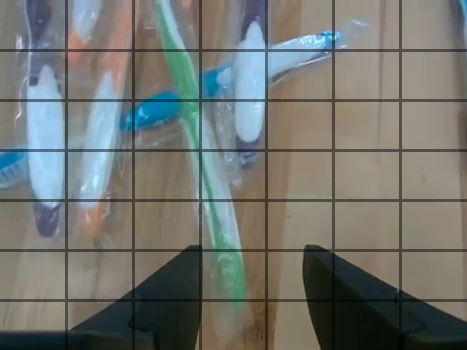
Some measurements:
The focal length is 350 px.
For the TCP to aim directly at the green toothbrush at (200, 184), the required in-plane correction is 0.8 inches left and 0.3 inches up.
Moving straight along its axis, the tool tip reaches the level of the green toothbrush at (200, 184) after 2.0 inches.
